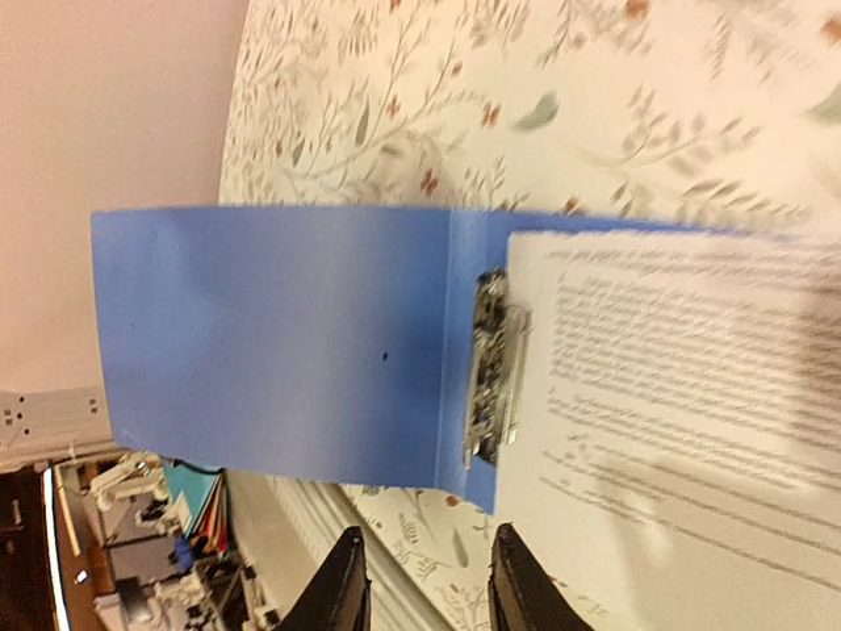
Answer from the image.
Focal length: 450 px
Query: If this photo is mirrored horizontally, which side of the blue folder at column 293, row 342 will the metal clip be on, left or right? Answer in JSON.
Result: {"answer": "left"}
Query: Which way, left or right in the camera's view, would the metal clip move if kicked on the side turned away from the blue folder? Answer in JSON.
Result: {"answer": "left"}
